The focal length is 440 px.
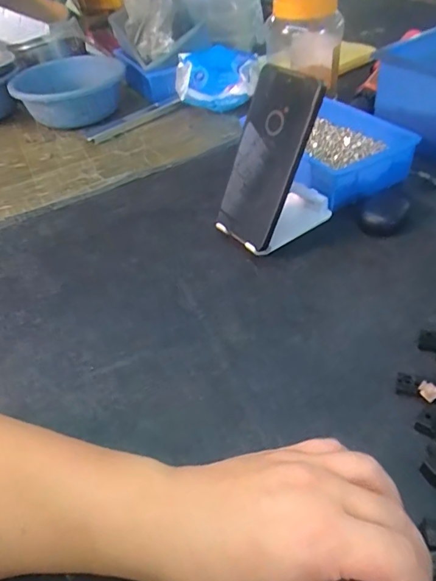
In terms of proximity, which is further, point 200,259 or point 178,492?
point 200,259

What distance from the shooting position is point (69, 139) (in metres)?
0.773

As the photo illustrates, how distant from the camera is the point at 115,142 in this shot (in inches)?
28.46

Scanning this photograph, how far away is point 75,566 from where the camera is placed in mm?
237

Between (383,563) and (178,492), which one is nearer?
(383,563)

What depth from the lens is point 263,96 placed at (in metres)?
0.435

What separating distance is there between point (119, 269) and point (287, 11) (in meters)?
0.446

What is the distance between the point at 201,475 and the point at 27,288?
0.308 meters

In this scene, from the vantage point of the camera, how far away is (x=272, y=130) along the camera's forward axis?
1.406 feet

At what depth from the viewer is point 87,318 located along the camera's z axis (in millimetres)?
428

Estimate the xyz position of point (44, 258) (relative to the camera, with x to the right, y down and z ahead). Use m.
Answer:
(-0.201, -0.037, 0.510)

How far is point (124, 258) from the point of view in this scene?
0.497 meters

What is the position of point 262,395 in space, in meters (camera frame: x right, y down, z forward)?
(0.036, 0.083, 0.350)

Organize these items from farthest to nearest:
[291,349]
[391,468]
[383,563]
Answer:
[291,349], [391,468], [383,563]

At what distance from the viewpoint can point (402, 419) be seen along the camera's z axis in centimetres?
32.3

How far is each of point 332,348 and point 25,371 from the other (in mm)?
268

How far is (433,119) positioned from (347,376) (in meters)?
0.393

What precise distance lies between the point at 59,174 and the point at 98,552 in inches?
22.35

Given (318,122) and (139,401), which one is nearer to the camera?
(139,401)

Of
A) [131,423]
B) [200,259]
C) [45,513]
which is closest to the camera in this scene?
[45,513]

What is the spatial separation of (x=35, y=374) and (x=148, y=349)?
0.328ft

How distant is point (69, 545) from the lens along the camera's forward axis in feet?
0.760

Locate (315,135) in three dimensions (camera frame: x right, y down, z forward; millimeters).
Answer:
(135, -215, 612)
